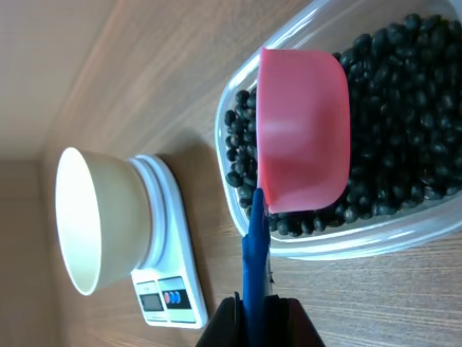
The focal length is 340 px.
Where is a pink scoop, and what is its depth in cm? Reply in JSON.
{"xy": [303, 98], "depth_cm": 12.4}
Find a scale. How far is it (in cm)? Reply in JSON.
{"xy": [165, 279], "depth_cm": 41.1}
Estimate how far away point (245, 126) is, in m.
0.207
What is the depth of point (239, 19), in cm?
31.3
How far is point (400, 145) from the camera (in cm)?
17.9
